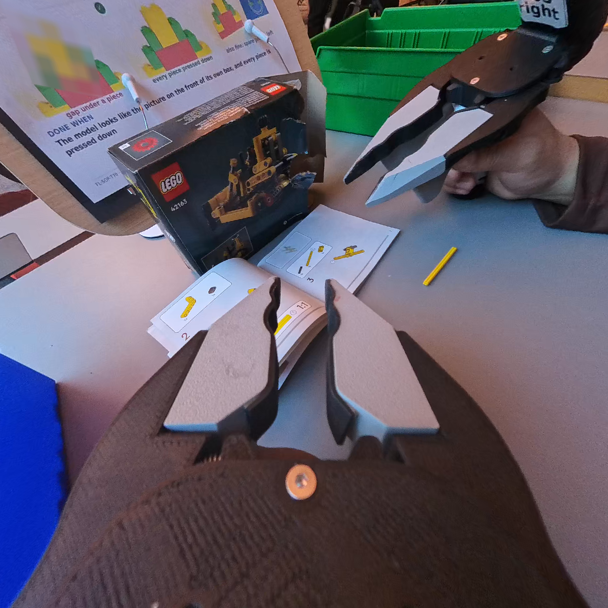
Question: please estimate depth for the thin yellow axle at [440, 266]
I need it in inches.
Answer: Close to 9.3 in.

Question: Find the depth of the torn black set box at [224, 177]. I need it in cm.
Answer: Around 20.0 cm.

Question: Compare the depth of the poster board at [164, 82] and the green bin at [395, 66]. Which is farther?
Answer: The more distant is the green bin.

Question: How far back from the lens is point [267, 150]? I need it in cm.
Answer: Approximately 21.5 cm.

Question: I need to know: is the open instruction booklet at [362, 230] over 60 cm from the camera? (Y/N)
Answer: N

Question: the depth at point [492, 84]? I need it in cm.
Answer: I'd say 18.7 cm.

